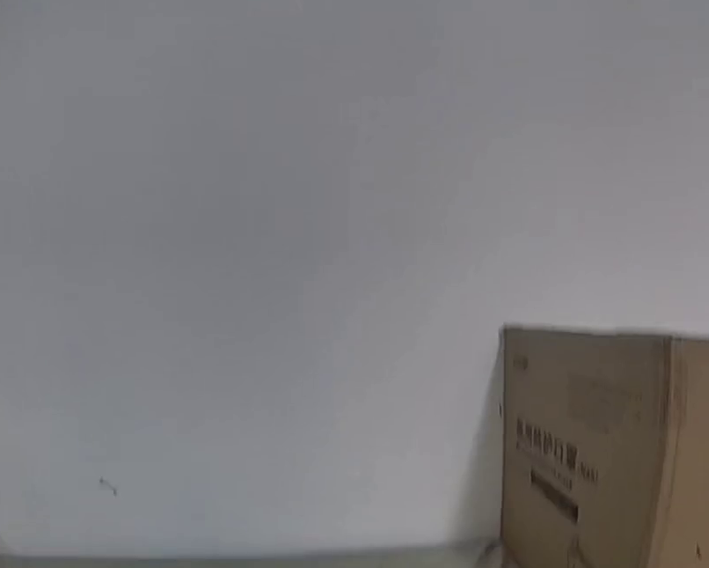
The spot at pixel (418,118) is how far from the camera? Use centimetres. Approx. 111.5 cm.
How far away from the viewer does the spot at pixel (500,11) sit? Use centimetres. Approx. 114.7 cm.
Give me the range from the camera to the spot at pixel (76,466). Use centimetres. Approx. 101.3 cm.
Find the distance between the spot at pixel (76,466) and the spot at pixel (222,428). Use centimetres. Approx. 37.9 cm.
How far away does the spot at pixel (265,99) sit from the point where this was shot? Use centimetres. Approx. 110.6 cm.
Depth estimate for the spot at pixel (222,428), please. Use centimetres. Approx. 103.7 cm.
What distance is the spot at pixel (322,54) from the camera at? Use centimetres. Approx. 112.0 cm.
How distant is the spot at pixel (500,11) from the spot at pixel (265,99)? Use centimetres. Approx. 60.8 cm.
